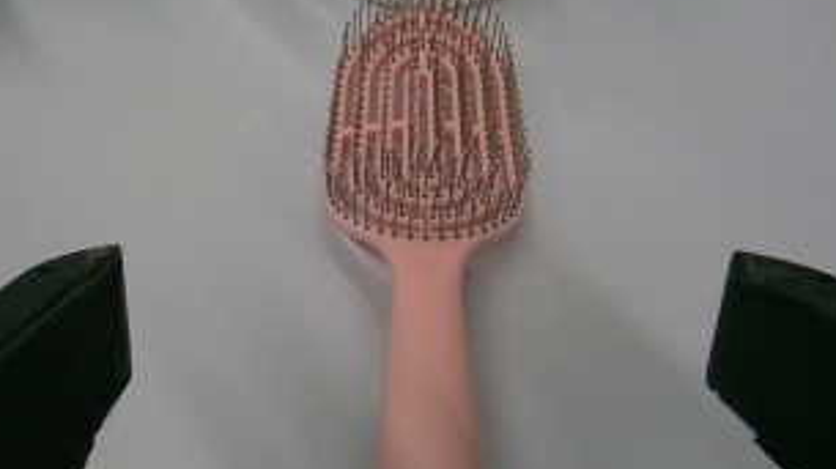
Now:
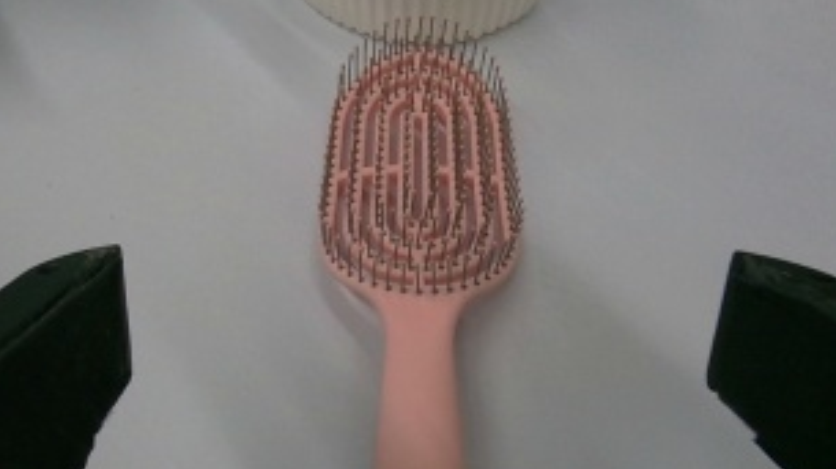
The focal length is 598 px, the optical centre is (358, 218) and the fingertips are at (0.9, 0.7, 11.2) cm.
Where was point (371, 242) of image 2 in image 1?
[376, 193]
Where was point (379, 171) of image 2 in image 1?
[384, 127]
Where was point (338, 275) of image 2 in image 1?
[343, 225]
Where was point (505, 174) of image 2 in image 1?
[511, 129]
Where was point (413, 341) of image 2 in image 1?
[421, 289]
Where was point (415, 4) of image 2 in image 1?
out of view
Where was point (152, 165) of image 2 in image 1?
[154, 128]
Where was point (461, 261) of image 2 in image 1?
[469, 210]
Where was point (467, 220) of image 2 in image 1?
[473, 172]
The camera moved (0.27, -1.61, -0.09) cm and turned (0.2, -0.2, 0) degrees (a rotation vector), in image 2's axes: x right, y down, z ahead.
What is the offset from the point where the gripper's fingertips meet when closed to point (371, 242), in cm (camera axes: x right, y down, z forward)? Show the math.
In image 1: (376, 193)
Lens distortion: small
Corrected for the turn = (376, 193) rotated by (-0.2, 0.2, 0) degrees = (378, 195)
Shift in y = 195 - 242 = -47 px
Pixels from centre = 195 - 218 = -23 px
Depth = (focal length * move down - pixels from centre * move ahead) / shift = (598 * (-1.61) - (-23) * (-0.09)) / (-47) = (-962.78 - 2.07) / (-47) = -964.85 / (-47) = 20.5 cm
Right of the camera = (x - centre x) * depth / focal length = (371 - 358) * 20.5 / 598 = 0.4 cm
Down from the camera = (y - centre y) * depth / focal length = (242 - 218) * 20.5 / 598 = 0.8 cm
From the fingertips = (right, down, depth) - fingertips = (0.4, 0.8, 20.5) - (0.9, 0.7, 11.2) = (-0.5, 0.1, 9.3) cm
Would the fingertips close on that exact spot? no
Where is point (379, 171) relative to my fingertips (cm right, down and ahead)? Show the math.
In image 1: (384, 127)
Lens distortion: small
Corrected for the turn = (384, 127) rotated by (-0.2, 0.2, 0) degrees = (386, 129)
Shift in y = 129 - 171 = -42 px
Pixels from centre = 129 - 218 = -89 px
Depth = (focal length * move down - pixels from centre * move ahead) / shift = (598 * (-1.61) - (-89) * (-0.09)) / (-42) = (-962.78 - 8.01) / (-42) = -970.79 / (-42) = 23.1 cm
Right of the camera = (x - centre x) * depth / focal length = (379 - 358) * 23.1 / 598 = 0.8 cm
Down from the camera = (y - centre y) * depth / focal length = (171 - 218) * 23.1 / 598 = -1.8 cm
From the fingertips = (right, down, depth) - fingertips = (0.8, -1.8, 23.1) - (0.9, 0.7, 11.2) = (-0.1, -2.5, 11.9) cm
Would the fingertips close on that exact spot? no
